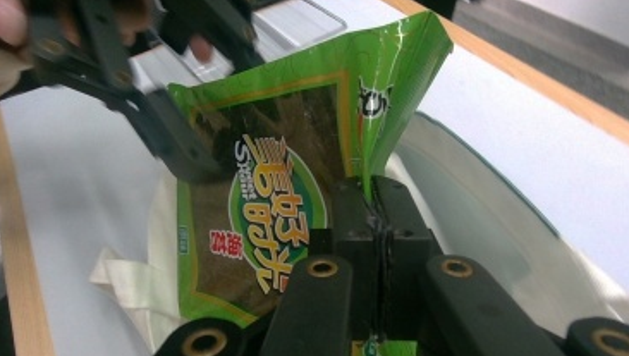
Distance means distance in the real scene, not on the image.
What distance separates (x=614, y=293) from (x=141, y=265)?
0.713ft

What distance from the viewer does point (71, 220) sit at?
345 millimetres

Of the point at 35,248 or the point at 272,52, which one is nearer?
the point at 35,248

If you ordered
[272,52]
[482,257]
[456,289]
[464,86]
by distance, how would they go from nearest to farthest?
[456,289] → [482,257] → [464,86] → [272,52]

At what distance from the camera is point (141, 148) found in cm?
39.5

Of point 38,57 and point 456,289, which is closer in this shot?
point 456,289

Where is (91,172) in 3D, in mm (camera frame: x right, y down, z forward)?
(-219, -5, 379)

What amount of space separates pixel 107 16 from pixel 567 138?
1.286 feet

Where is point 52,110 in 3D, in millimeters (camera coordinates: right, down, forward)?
(-298, -76, 441)

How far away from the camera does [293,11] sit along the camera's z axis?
545 millimetres

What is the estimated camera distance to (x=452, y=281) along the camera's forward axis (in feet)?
0.211

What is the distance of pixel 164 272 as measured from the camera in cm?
20.9

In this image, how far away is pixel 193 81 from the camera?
458 millimetres

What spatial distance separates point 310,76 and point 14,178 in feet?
1.312

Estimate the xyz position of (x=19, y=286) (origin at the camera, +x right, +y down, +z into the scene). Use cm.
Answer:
(-23.8, 8.8, 31.1)

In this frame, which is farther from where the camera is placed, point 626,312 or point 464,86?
point 464,86

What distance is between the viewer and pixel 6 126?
43.0 cm

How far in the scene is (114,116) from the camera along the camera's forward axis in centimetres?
43.0

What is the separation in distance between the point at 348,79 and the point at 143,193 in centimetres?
31.1

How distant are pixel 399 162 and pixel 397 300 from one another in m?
0.184

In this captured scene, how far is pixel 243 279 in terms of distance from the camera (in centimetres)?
15.5

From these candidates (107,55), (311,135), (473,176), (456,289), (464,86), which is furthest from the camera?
(464,86)

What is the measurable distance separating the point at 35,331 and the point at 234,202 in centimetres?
24.2
